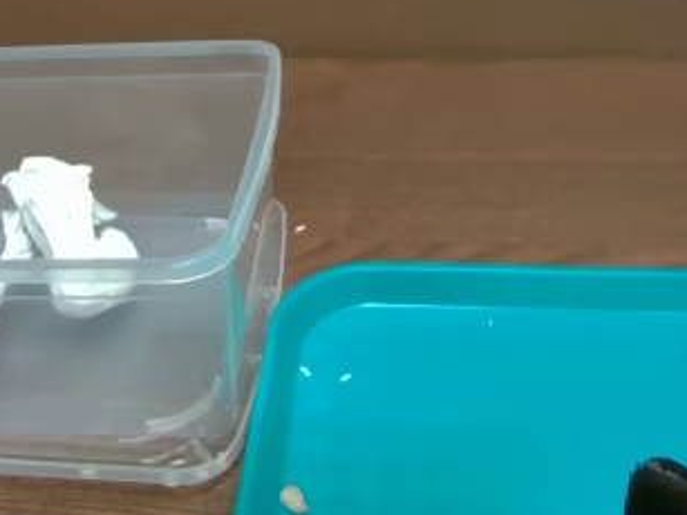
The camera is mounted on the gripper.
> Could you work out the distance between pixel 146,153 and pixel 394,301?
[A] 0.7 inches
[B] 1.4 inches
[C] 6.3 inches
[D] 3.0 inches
[C] 6.3 inches
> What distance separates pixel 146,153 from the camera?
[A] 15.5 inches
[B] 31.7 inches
[A] 15.5 inches
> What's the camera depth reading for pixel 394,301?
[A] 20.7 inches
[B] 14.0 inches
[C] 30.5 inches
[B] 14.0 inches
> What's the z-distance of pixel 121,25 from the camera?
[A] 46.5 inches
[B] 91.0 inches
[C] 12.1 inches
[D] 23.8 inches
[D] 23.8 inches
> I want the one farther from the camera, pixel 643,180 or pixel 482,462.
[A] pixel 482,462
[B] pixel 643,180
[B] pixel 643,180
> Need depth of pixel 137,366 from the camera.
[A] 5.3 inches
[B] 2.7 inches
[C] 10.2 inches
[C] 10.2 inches
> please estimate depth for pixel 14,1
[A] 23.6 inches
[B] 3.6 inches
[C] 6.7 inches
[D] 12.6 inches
[A] 23.6 inches
